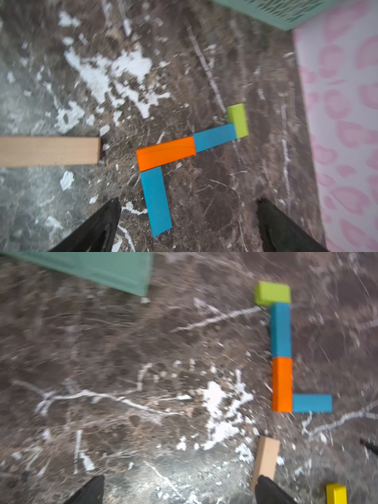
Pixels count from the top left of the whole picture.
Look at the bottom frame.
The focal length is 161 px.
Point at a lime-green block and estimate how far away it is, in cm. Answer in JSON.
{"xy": [273, 293], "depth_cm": 27.7}
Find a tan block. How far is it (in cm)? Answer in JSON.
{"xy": [266, 460], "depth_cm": 26.7}
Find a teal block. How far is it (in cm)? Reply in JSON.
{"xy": [281, 329], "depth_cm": 27.9}
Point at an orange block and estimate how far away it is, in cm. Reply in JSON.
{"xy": [282, 384], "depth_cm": 27.8}
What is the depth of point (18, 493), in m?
0.203
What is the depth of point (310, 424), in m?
0.308
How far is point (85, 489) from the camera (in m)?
0.081
